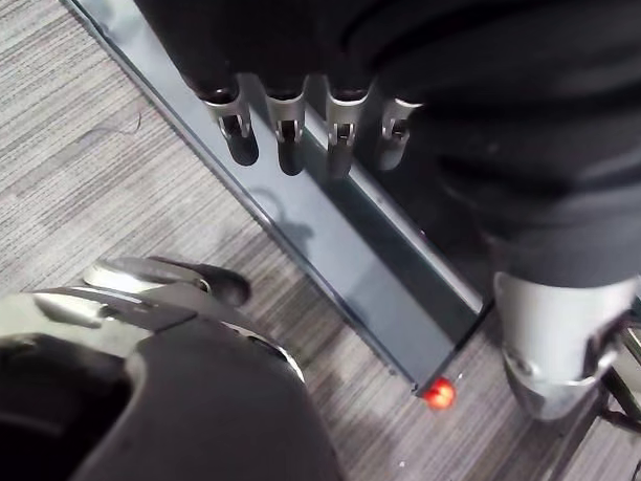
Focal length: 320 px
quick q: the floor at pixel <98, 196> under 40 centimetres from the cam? No.
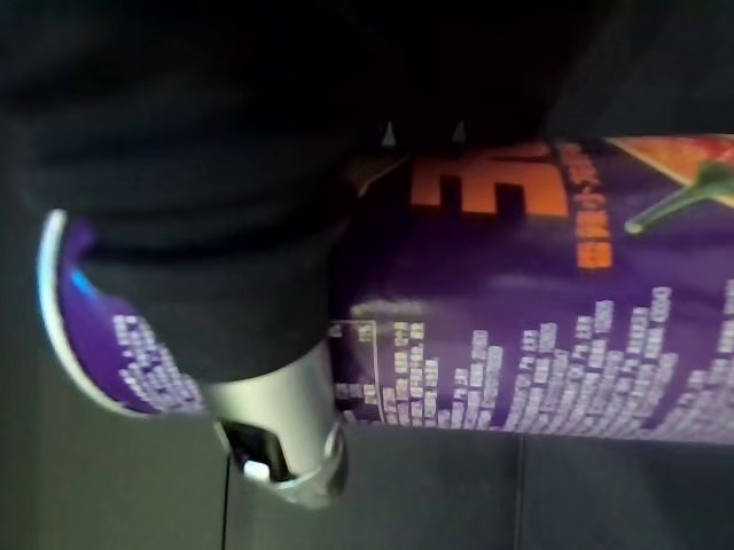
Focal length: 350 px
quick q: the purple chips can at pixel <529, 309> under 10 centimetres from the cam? Yes.
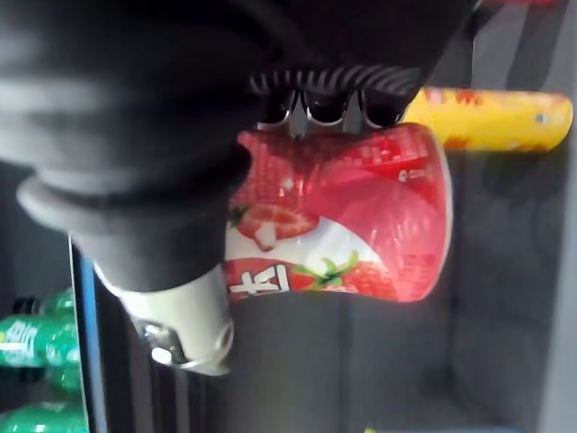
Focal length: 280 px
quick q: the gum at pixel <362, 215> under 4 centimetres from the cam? No.
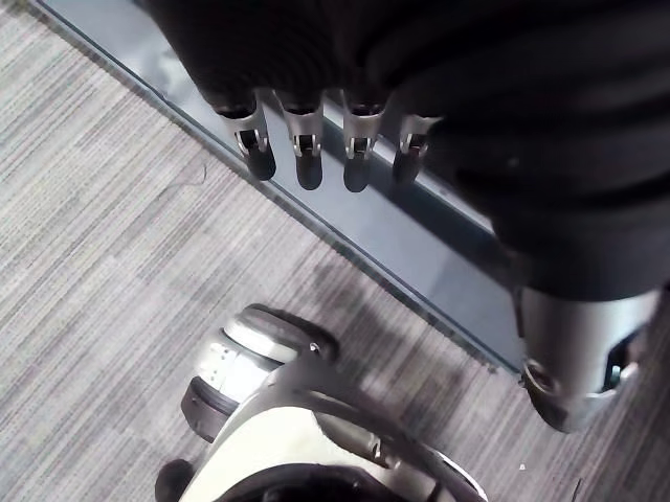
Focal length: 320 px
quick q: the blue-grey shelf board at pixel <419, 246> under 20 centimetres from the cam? No.
